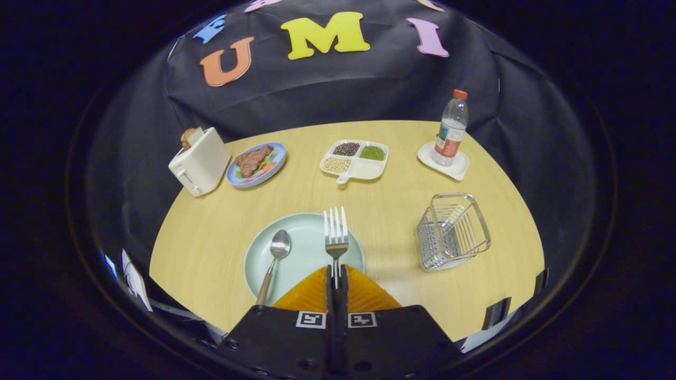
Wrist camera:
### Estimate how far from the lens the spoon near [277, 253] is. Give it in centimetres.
26.0 centimetres.

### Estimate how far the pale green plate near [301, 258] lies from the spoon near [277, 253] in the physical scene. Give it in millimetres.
44 millimetres.

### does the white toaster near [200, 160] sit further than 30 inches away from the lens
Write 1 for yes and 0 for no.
0

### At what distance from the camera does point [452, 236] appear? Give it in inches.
9.6 inches.

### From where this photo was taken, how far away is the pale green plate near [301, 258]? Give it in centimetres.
25.9 centimetres.

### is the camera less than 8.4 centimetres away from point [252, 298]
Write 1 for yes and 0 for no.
0

